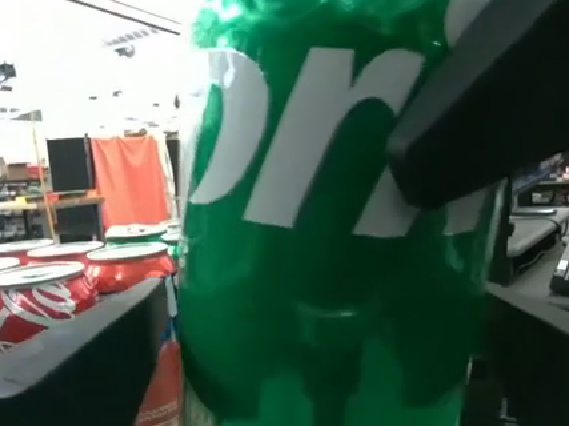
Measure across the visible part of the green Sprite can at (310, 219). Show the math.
Real size ≈ 5.7 cm
Endpoints: (183, 219), (497, 219)
Apparent size = 497 - 183 = 314 px
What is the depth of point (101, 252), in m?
0.303
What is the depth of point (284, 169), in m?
0.068
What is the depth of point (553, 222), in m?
1.010
